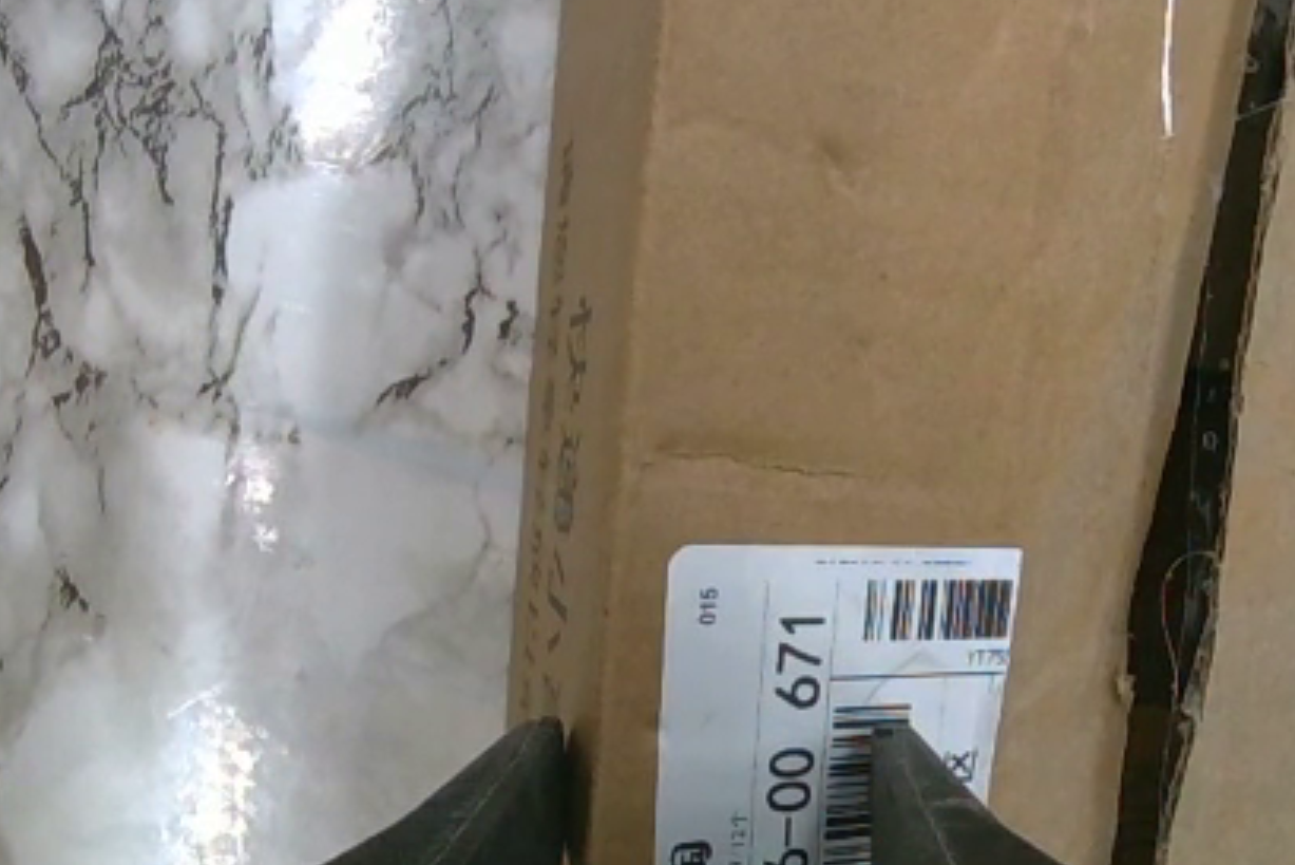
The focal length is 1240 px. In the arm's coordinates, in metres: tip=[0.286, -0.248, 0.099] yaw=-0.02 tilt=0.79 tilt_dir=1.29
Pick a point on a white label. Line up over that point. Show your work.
White label: pixel (802, 647)
Where the gripper would land: (712, 754)
Offset right in the image ≈ 0.008 m
Offset up in the image ≈ 0.014 m
Image right, in the arm's axes = (cos(yaw), sin(yaw)) = (cos(-0.02), sin(-0.02)) = (1.000, -0.020)
Image up, in the arm's axes = (-sin(yaw), cos(yaw)) = (0.020, 1.000)
Move = offset right * image right + offset up * image up = 0.008 * (1.000, -0.020) + 0.014 * (0.020, 1.000) = (0.008, 0.014) m
Goal = tip + move = (0.286, -0.248) + (0.008, 0.014) = (0.294, -0.234) m
Length of the move = sqrt(0.008^2 + 0.014^2) = 0.016 m
Lined up to begin with (within 0.02 m)? 0.016 < 0.02, so yes
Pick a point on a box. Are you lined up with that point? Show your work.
Box: pixel (894, 106)
Where the gripper would land: (712, 754)
Offset right in the image ≈ 0.018 m
Offset up in the image ≈ 0.073 m
Image right, in the arm's axes = (cos(yaw), sin(yaw)) = (cos(-0.02), sin(-0.02)) = (1.000, -0.020)
Image up, in the arm's axes = (-sin(yaw), cos(yaw)) = (0.020, 1.000)
Move = offset right * image right + offset up * image up = 0.018 * (1.000, -0.020) + 0.073 * (0.020, 1.000) = (0.019, 0.073) m
Goal = tip + move = (0.286, -0.248) + (0.019, 0.073) = (0.305, -0.175) m
Length of the move = sqrt(0.019^2 + 0.073^2) = 0.075 m
Lined up (within 0.02 m)? 0.075 >= 0.02, so no
